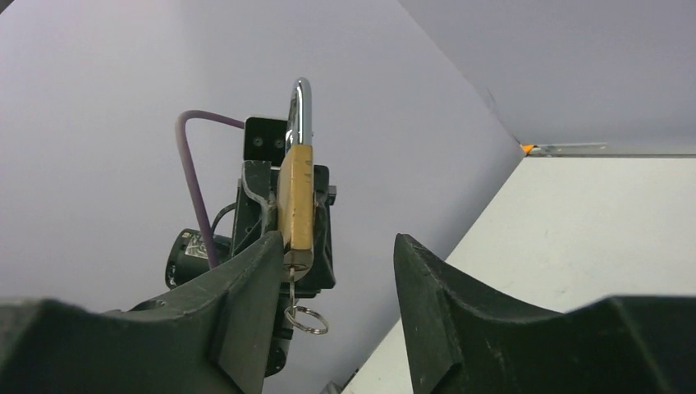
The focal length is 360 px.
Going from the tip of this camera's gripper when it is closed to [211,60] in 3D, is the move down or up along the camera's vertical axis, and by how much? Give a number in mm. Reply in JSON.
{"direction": "up", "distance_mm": 274}

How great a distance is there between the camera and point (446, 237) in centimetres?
87.7

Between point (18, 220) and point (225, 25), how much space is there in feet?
1.625

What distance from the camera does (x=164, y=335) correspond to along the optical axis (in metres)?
0.052

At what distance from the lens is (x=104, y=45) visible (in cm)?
61.1

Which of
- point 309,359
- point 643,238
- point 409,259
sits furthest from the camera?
point 309,359

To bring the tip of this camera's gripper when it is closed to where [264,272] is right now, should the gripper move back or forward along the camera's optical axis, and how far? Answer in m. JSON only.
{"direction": "back", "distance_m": 0.032}

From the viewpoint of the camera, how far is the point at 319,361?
80.4 centimetres

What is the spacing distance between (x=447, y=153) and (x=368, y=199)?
23.0 centimetres

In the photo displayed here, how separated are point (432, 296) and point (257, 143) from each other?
24.4cm

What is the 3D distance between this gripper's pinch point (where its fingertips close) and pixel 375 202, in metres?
0.659

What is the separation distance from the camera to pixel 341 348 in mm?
817

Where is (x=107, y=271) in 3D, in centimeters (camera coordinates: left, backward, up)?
(43.8, -64.8, -13.7)

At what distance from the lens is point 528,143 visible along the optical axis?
0.893 metres

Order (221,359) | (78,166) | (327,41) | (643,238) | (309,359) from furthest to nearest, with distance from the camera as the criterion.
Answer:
(309,359) → (327,41) → (78,166) → (643,238) → (221,359)

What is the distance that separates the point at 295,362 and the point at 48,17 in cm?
79.2

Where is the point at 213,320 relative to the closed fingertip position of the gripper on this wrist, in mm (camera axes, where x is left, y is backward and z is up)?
(24, 78, -7)

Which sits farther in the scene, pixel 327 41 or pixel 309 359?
pixel 309 359

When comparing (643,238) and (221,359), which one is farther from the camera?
(643,238)

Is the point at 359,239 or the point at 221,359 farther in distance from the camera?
the point at 359,239

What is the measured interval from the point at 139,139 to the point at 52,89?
15.2 cm

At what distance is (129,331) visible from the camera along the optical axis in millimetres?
45

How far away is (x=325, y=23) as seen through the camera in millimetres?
726

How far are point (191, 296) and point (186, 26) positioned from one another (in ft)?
2.314

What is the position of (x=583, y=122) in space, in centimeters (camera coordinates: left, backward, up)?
(-48.1, -71.3, 14.9)

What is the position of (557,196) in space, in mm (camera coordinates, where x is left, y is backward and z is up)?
(-423, -705, 0)

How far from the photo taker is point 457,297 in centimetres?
8.1
